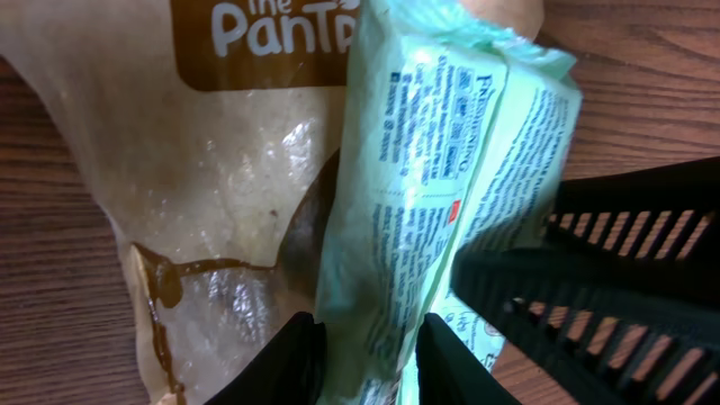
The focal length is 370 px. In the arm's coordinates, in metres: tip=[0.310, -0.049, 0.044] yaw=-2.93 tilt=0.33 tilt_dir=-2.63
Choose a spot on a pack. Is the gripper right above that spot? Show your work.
Pack: at (438, 169)
Going straight down, the gripper lands at: (357, 332)
Offset right in the picture ≈ 0.017 m
Offset up in the picture ≈ 0.043 m
Picture right, in the arm's axes = (cos(yaw), sin(yaw)) = (cos(-2.93), sin(-2.93)) = (-0.978, -0.210)
Picture up, in the arm's axes = (-sin(yaw), cos(yaw)) = (0.210, -0.978)
Move = offset right × picture right + offset up × picture up = 0.017 × (-0.978, -0.210) + 0.043 × (0.210, -0.978) = (-0.008, -0.046) m
New position = tip + move = (0.310, -0.049) + (-0.008, -0.046) = (0.302, -0.095) m
Distance to move = √((-0.008)² + (-0.046)²) = 0.047 m
Lined up (within 0.02 m)? 0.047 ≥ 0.02, so no
